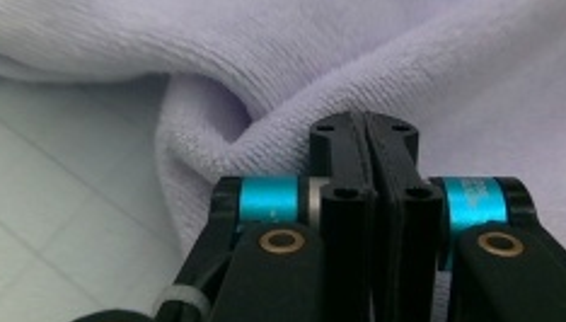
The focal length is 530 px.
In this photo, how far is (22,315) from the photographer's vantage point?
0.402 feet

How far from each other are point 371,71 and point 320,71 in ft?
0.04

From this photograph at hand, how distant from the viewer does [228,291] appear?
64mm

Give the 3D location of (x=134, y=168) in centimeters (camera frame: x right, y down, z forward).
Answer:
(-3.8, 0.2, 13.8)

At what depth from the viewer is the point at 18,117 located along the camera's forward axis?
14.6 cm

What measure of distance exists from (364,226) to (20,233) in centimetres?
9.2

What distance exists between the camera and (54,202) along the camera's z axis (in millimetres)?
134

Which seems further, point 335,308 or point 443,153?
point 443,153

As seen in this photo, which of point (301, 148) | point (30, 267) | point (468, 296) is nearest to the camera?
point (468, 296)

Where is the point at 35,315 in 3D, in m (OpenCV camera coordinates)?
(-0.056, 0.035, 0.122)

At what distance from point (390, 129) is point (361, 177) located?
1.9 centimetres

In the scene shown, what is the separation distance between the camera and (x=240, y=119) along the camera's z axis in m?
0.12

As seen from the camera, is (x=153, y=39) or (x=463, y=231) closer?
(x=463, y=231)

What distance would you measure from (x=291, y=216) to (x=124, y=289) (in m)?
0.06

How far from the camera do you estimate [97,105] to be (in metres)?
0.15

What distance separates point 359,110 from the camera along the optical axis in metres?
0.11

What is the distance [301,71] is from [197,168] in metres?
0.03

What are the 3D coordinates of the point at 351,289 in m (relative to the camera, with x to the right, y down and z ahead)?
(0.011, 0.020, 0.081)

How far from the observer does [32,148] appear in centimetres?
14.1

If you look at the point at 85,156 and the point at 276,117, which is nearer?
the point at 276,117

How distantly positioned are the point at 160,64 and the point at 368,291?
0.207 feet

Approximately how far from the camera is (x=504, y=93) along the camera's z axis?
0.417 ft

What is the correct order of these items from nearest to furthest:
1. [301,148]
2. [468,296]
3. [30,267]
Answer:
[468,296] → [301,148] → [30,267]
